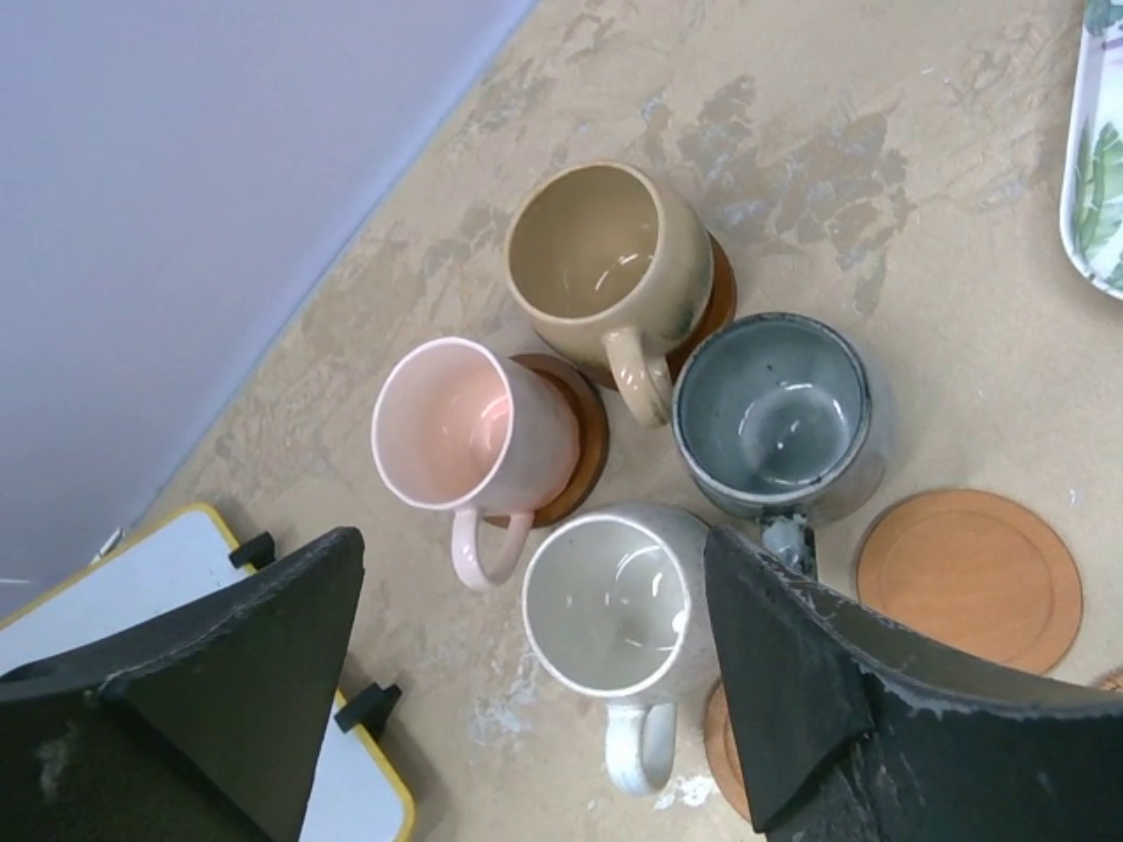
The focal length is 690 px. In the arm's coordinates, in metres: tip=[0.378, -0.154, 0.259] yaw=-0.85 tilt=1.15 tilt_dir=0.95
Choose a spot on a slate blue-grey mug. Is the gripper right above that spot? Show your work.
Slate blue-grey mug: pixel (781, 413)
Where the gripper would land: (760, 580)
Gap right in the picture ≈ 0.020 m
Gap up in the picture ≈ 0.082 m
Picture right, in the arm's axes = (cos(yaw), sin(yaw)) = (cos(-0.85), sin(-0.85)) = (0.660, -0.751)
Picture up, in the arm's axes = (-sin(yaw), cos(yaw)) = (0.751, 0.660)
Move = gap right · picture right + gap up · picture up = 0.020 · (0.660, -0.751) + 0.082 · (0.751, 0.660) = (0.075, 0.039) m
New position = tip + move = (0.378, -0.154) + (0.075, 0.039) = (0.453, -0.115) m
Distance to move = √(0.075² + 0.039²) = 0.085 m
Lined up (within 0.02 m)? 0.085 ≥ 0.02, so no
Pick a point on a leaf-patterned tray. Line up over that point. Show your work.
Leaf-patterned tray: pixel (1094, 162)
Where the gripper would land: (760, 580)
Gap right in the picture ≈ 0.172 m
Gap up in the picture ≈ 0.187 m
Picture right, in the arm's axes = (cos(yaw), sin(yaw)) = (cos(-0.85), sin(-0.85)) = (0.660, -0.751)
Picture up, in the arm's axes = (-sin(yaw), cos(yaw)) = (0.751, 0.660)
Move = gap right · picture right + gap up · picture up = 0.172 · (0.660, -0.751) + 0.187 · (0.751, 0.660) = (0.254, -0.006) m
New position = tip + move = (0.378, -0.154) + (0.254, -0.006) = (0.632, -0.160) m
Distance to move = √(0.254² + (-0.006)²) = 0.254 m
Lined up already (within 0.02 m)? 0.254 ≥ 0.02, so no
